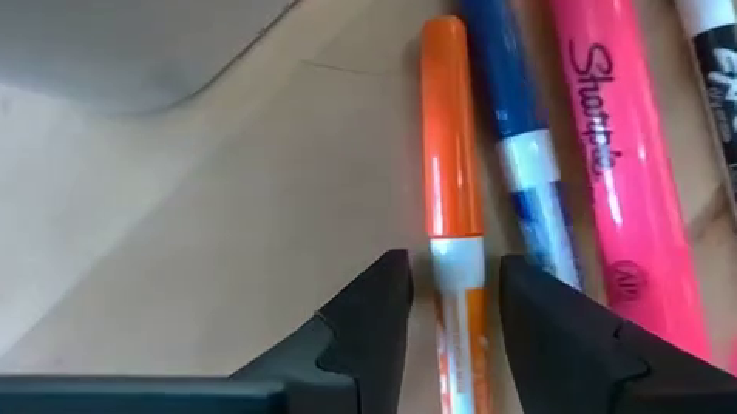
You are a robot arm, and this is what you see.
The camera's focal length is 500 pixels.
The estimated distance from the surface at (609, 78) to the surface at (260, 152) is 7.4 centimeters.
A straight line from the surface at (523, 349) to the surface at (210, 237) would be 6.6 centimeters long.
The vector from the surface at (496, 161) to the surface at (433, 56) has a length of 2.7 centimeters.
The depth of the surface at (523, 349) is 8.9 centimeters.
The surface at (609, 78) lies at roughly 9.6 centimeters from the camera.
